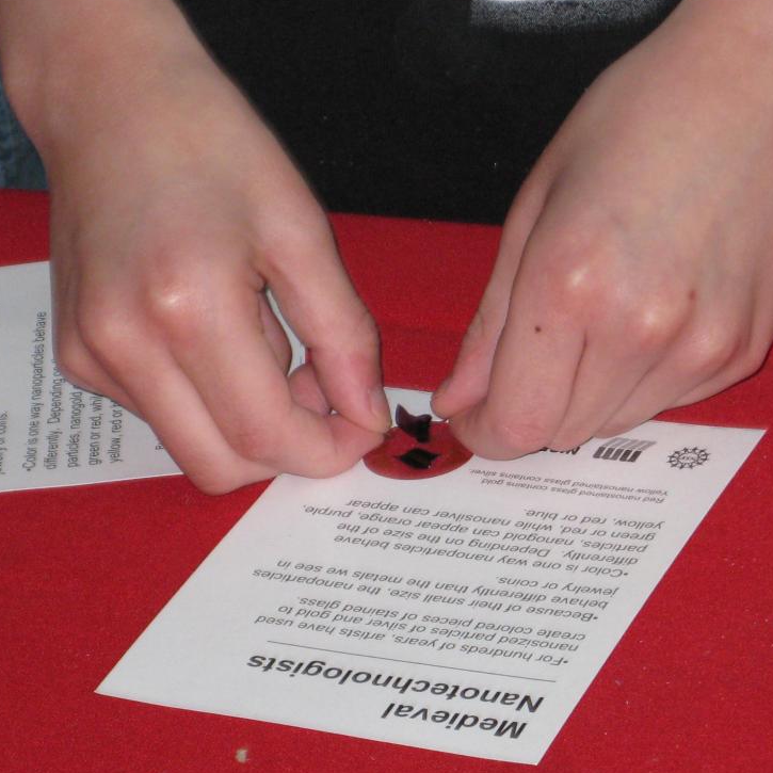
So how long's the white paper card located at column 436, row 590? No need to be exact. 14 cm.
Work out how far the white paper card located at column 436, row 590 is from the camera's viewpoint. No need to be exact. 49 cm.
